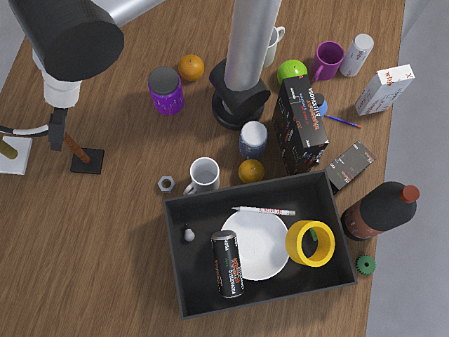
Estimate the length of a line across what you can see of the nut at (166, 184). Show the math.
Real size: about 4.7 cm
Opposite edges: (162, 176), (170, 192)
Apparent size = sqrt((170 - 162)^2 + (192 - 176)^2) = 18 px
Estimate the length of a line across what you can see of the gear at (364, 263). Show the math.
Real size: about 4.3 cm
Opposite edges: (362, 256), (368, 274)
Apparent size = sqrt((368 - 362)^2 + (274 - 256)^2) = 19 px
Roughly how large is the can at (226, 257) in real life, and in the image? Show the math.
Real size: about 13.9 cm
Opposite edges: (222, 230), (233, 297)
Apparent size = sqrt((233 - 222)^2 + (297 - 230)^2) = 68 px
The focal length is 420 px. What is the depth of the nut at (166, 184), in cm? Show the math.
Depth = focal length * real size / apparent size = 420 * 4.7 / 18 = 109.7 cm
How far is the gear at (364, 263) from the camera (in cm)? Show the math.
Depth = focal length * real size / apparent size = 420 * 4.3 / 19 = 95.1 cm
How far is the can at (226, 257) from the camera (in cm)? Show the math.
Depth = focal length * real size / apparent size = 420 * 13.9 / 68 = 85.9 cm
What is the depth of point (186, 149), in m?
1.109
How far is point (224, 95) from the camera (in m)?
1.003
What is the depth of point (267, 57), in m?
1.133
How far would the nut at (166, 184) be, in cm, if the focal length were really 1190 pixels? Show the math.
Depth = focal length * real size / apparent size = 1190 * 4.7 / 18 = 310.7 cm
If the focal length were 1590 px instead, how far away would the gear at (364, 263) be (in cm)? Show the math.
Depth = focal length * real size / apparent size = 1590 * 4.3 / 19 = 359.8 cm
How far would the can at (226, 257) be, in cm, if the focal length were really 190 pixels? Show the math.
Depth = focal length * real size / apparent size = 190 * 13.9 / 68 = 38.8 cm
